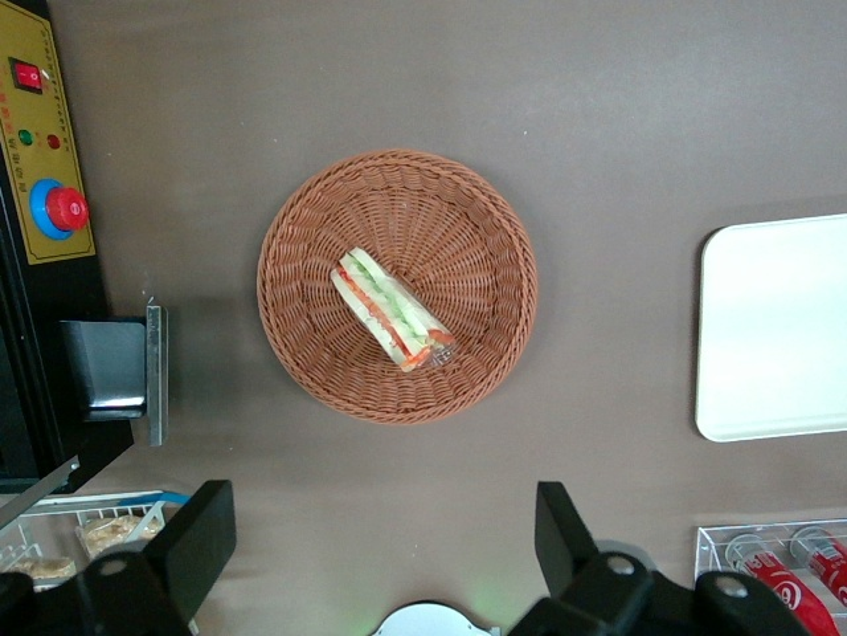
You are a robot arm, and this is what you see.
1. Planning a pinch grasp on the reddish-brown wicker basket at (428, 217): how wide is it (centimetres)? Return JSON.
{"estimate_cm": 29.1}
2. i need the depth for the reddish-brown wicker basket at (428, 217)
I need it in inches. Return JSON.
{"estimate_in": 21.8}
